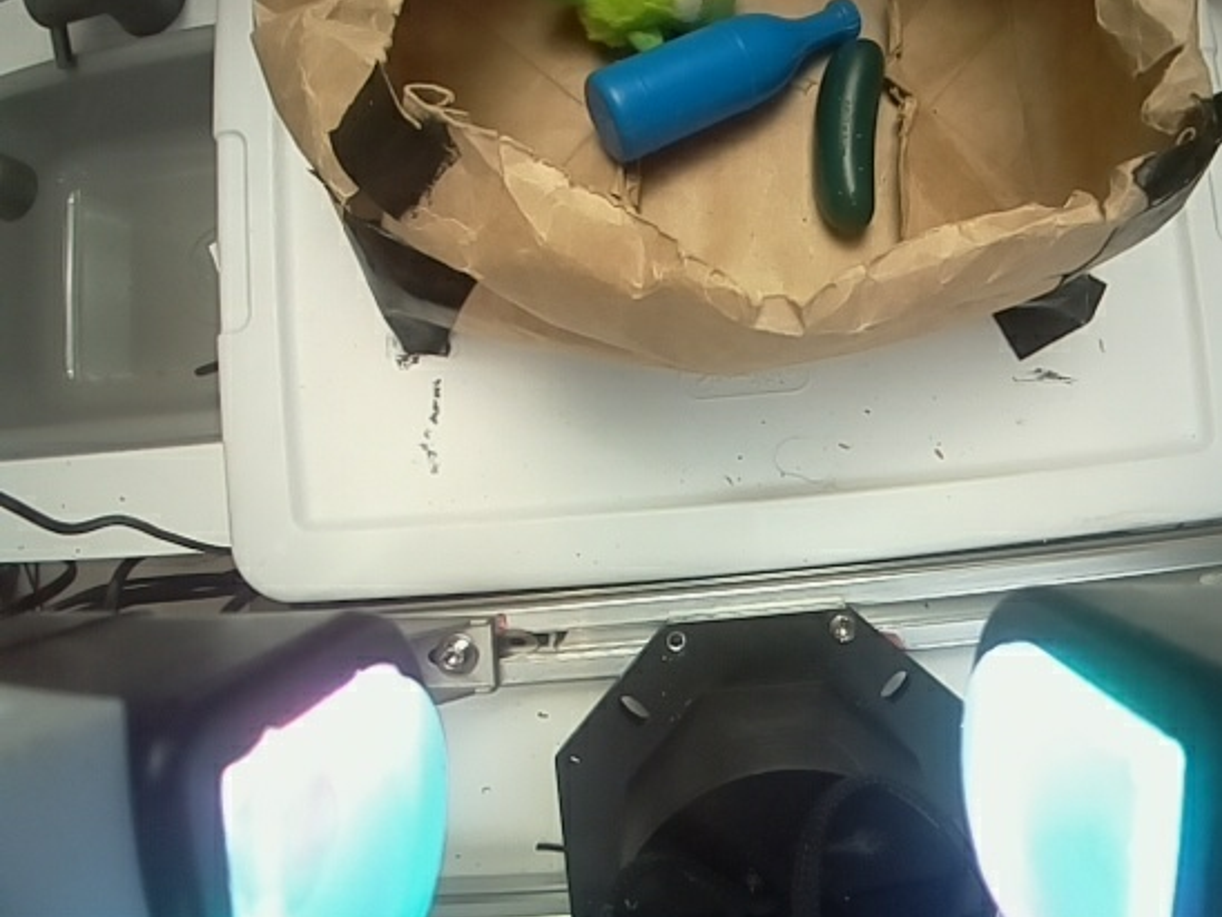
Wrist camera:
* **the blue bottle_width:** 1.2 inches.
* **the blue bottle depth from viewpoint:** 10.0 inches.
